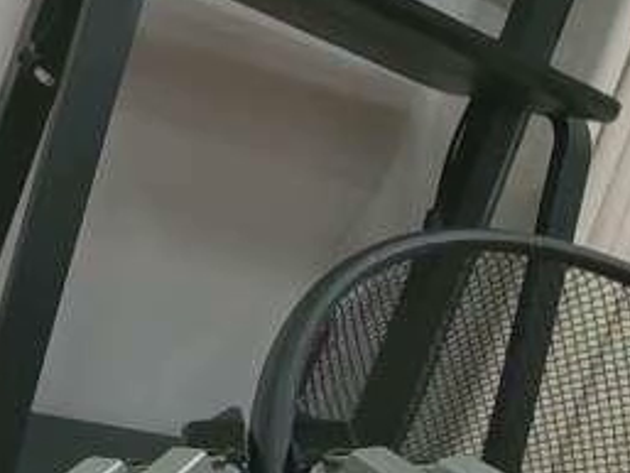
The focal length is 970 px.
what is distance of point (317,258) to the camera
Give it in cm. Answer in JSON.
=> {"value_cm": 117.5}
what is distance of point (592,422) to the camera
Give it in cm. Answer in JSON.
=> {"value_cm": 125.7}
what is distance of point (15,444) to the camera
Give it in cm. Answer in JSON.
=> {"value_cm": 69.2}
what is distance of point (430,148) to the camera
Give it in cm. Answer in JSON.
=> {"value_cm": 121.9}
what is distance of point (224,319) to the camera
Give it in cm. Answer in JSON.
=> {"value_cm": 113.6}
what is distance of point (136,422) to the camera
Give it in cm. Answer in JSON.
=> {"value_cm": 111.0}
